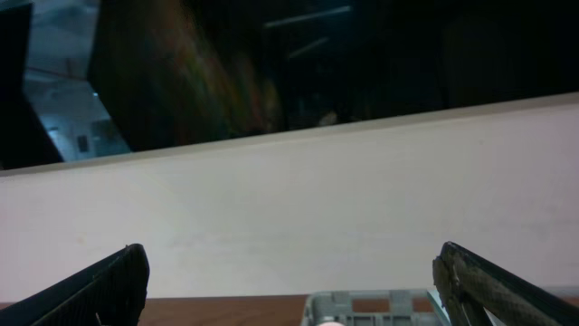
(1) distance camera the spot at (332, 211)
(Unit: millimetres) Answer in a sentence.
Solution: Relative to the camera, the spot at (332, 211) sits at a depth of 643 millimeters.
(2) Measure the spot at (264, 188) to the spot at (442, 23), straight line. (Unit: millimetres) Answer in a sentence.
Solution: The actual distance between the spot at (264, 188) and the spot at (442, 23) is close to 504 millimeters.
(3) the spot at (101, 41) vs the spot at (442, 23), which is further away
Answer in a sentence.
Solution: Ranking the spot at (101, 41) and the spot at (442, 23) by depth, the farther comes out as the spot at (101, 41).
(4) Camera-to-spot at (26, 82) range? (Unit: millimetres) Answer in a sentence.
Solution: Looking through the camera, the spot at (26, 82) is about 782 millimeters away.
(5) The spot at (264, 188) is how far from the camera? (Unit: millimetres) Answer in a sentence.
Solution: The distance from the camera to the spot at (264, 188) comes out to 664 millimeters.
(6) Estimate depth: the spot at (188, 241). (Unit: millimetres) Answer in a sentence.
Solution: Measured from the camera, the spot at (188, 241) is 713 millimeters away.
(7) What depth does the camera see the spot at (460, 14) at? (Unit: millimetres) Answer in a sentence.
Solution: Measured from the camera, the spot at (460, 14) is 579 millimeters away.
